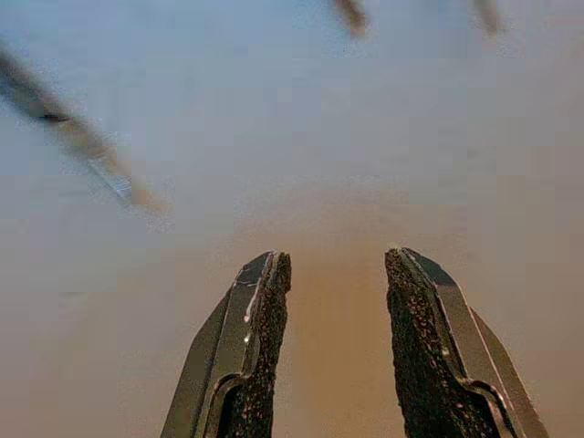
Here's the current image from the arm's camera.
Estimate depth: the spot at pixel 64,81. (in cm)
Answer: I'd estimate 13.5 centimeters.
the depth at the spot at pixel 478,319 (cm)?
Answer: Roughly 7.3 centimeters.
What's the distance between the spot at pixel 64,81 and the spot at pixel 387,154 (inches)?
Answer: 5.2 inches
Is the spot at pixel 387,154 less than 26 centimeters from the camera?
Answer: Yep
